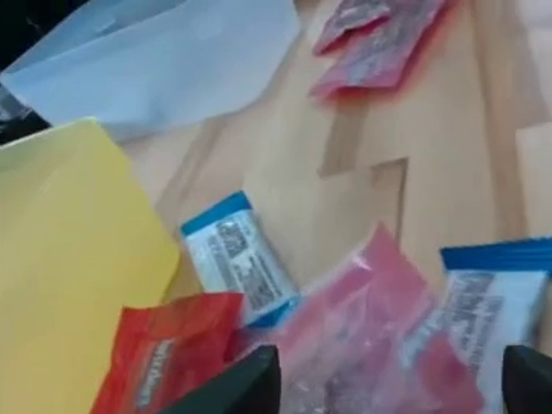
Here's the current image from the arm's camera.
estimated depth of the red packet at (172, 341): 0.16 m
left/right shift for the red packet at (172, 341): left: 0.07 m
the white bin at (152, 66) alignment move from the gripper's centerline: left: 0.13 m, up: 0.08 m
